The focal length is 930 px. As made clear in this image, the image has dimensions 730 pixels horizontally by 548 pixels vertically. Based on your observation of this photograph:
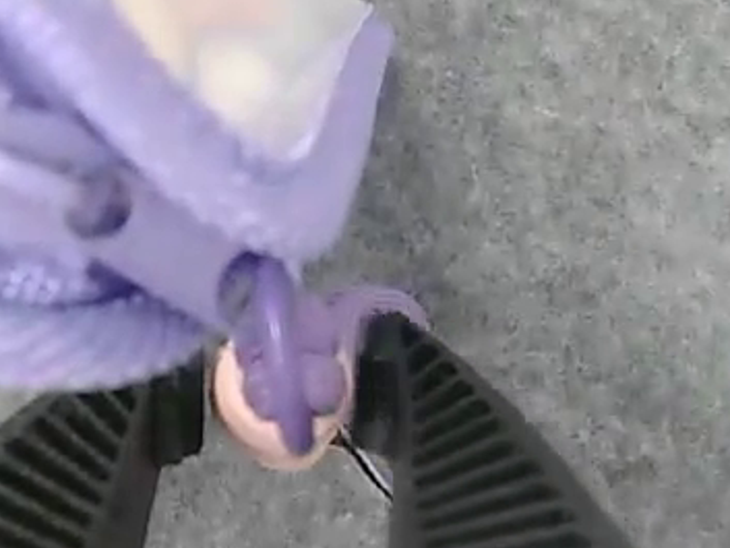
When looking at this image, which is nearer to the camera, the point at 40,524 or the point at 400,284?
the point at 40,524

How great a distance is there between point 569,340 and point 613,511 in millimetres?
40

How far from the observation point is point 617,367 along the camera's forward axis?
0.236 metres

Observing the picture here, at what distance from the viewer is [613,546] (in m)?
0.093

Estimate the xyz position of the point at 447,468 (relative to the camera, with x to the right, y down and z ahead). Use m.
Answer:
(0.009, 0.021, 0.105)

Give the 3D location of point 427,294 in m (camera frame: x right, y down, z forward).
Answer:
(0.015, 0.005, 0.237)

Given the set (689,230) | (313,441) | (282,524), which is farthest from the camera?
(689,230)

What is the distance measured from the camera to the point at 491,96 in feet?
0.819

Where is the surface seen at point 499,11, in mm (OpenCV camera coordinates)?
(37, -72, 255)

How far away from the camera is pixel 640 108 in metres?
0.251

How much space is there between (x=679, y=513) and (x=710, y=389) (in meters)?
0.030

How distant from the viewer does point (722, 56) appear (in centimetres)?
25.5

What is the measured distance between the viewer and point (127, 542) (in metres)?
0.105

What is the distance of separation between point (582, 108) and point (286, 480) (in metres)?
0.122

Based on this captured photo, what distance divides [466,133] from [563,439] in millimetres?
80

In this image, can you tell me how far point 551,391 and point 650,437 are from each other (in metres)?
0.025

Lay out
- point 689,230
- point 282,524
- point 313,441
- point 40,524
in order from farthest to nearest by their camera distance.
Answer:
1. point 689,230
2. point 282,524
3. point 313,441
4. point 40,524

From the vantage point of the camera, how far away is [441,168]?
24.5cm

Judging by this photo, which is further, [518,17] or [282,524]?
[518,17]

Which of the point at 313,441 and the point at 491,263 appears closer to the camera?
the point at 313,441

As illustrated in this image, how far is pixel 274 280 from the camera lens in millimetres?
111

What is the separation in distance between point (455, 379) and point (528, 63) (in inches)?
5.94

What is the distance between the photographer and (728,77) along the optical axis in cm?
25.4
